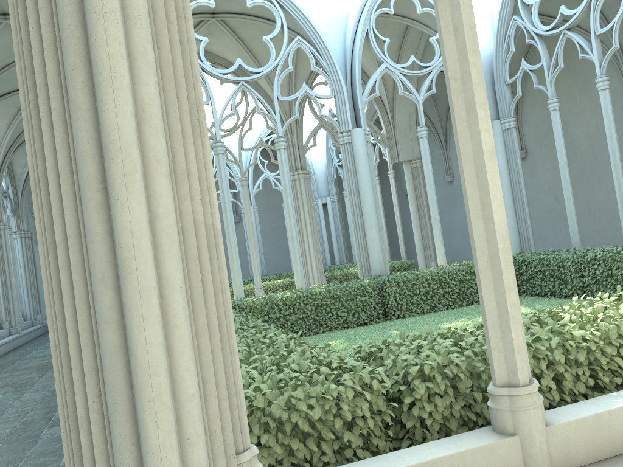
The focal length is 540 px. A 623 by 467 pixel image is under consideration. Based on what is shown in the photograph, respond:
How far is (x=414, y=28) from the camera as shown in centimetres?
1536

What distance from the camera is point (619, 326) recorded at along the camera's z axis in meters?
3.28

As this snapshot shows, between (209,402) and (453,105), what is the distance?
5.85 feet

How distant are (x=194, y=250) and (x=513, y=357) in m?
1.58

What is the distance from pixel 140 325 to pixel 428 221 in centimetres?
1558

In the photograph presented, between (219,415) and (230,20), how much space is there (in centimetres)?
1321

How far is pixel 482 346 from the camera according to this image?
3117mm

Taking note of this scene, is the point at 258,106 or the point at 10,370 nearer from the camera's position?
the point at 258,106

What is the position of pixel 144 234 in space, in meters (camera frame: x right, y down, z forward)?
(-0.59, 0.00, 1.92)

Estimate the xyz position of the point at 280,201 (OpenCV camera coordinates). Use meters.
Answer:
(-1.65, -1.71, 28.95)

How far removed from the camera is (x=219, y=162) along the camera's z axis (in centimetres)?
1076

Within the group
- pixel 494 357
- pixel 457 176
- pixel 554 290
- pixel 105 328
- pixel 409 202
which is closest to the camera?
pixel 105 328

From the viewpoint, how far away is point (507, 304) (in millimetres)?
2570

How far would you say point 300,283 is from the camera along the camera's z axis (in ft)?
36.2

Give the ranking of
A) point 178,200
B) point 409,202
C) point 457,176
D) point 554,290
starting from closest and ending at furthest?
point 178,200
point 554,290
point 409,202
point 457,176

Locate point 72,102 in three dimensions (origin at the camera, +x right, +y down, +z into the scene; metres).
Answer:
(-0.88, -0.48, 1.98)

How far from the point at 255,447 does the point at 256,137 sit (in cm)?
2455

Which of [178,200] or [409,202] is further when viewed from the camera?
[409,202]

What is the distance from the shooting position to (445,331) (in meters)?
3.63

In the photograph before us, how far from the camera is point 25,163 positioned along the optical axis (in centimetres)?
2080

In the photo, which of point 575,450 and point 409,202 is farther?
point 409,202

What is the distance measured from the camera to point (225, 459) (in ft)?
6.92

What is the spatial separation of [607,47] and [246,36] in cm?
956
